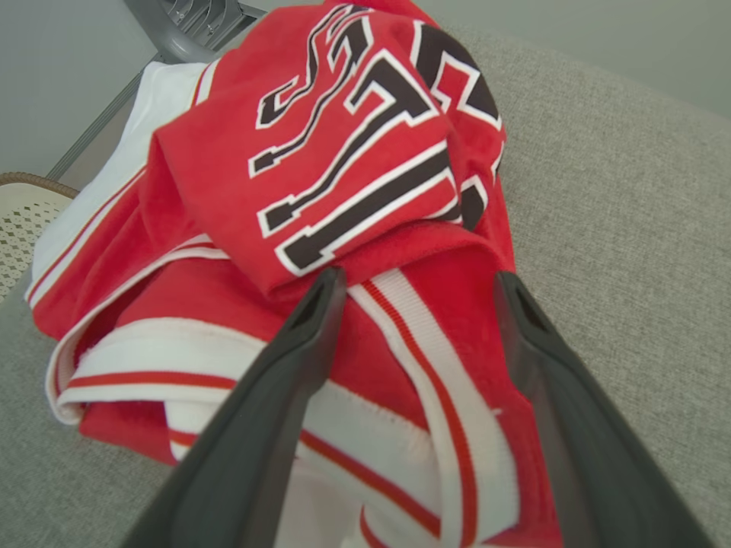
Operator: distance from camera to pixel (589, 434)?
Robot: I'd estimate 2.4 in.
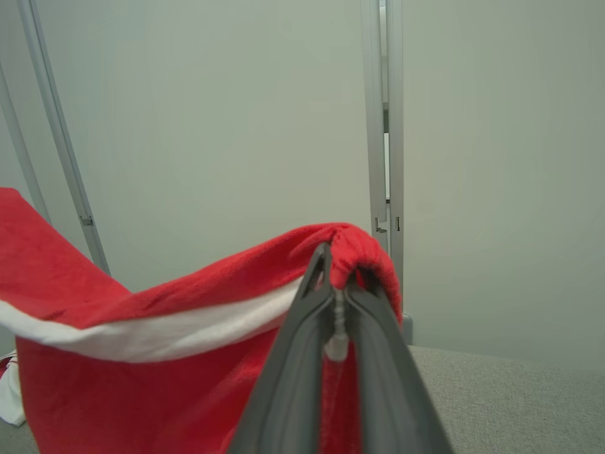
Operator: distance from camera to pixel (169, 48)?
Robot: I'd estimate 28.3 in.
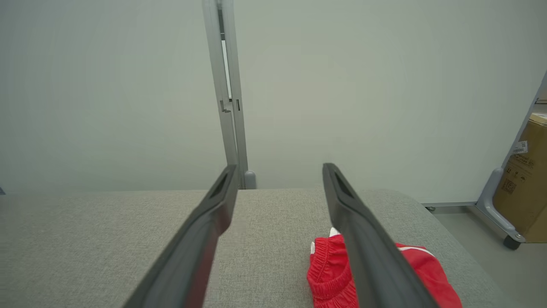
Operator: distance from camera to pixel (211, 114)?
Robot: I'd estimate 24.7 in.
